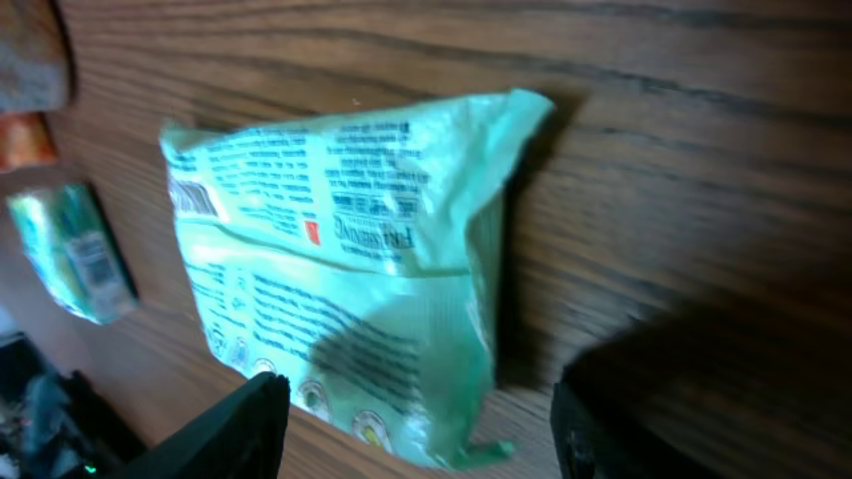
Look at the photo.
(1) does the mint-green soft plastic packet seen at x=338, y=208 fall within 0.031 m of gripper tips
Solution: Nope
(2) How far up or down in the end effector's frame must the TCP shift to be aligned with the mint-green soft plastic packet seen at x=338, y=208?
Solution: 0.038 m up
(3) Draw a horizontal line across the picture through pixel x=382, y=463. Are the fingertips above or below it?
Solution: Above
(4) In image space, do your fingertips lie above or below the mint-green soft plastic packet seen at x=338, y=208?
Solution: Below
